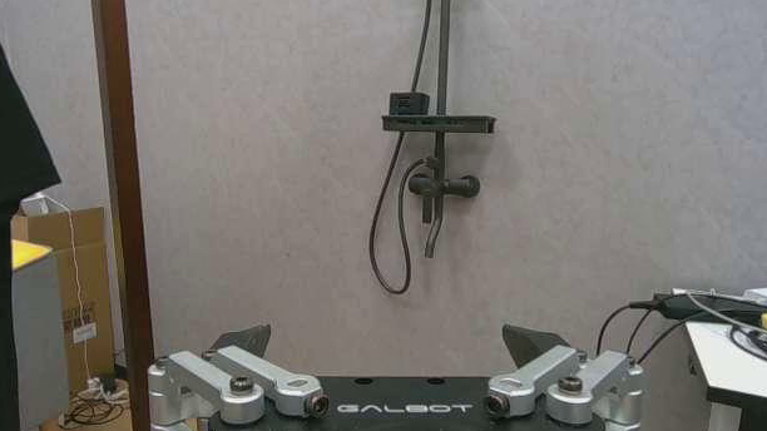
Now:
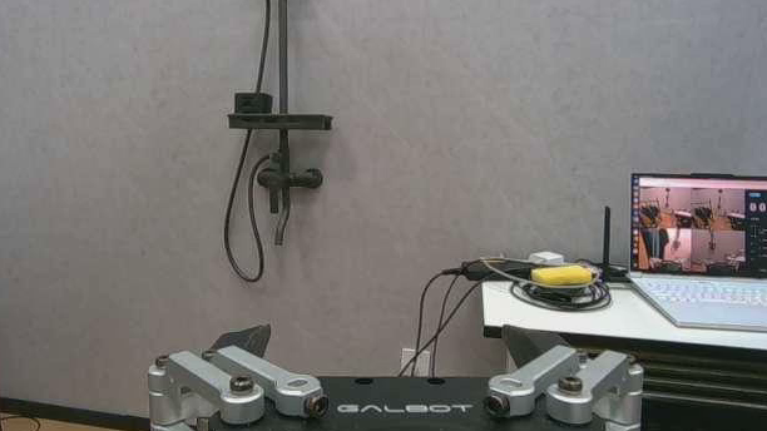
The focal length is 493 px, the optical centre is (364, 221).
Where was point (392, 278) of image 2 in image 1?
[556, 303]
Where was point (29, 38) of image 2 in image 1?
[197, 45]
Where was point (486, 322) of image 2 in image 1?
[712, 381]
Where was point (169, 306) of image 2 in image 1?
[311, 310]
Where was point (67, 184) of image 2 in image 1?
[222, 184]
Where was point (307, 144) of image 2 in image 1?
[465, 149]
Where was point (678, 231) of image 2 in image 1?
out of view
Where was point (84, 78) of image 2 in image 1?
[243, 81]
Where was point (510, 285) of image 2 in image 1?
[729, 329]
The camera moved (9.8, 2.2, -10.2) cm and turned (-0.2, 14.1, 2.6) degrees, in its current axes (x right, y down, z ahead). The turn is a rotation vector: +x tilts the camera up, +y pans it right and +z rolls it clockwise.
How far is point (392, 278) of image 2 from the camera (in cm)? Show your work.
Match in image 1: (556, 303)
Lens distortion: small
Without the rotation = (556, 303) rotated by (0.2, -14.1, -2.6) degrees = (429, 291)
Shift in x = 429 − 392 = 37 px
Pixels from centre = 429 − 364 = 65 px
Depth = (focal length × move right − pixels from centre × move ahead) / shift = (493 × 9.8 − 65 × (-10.2)) / 37 = (4831.4 − (-663)) / 37 = 5494.4 / 37 = 148.5 cm
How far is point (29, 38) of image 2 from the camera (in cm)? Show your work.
Match in image 1: (197, 45)
Lens distortion: small
Without the rotation = (197, 45) rotated by (0.2, -14.1, -2.6) degrees = (36, 32)
Shift in x = 36 − 29 = 7 px, too small to triangulate
Estimated depth ≈ 158.7 cm
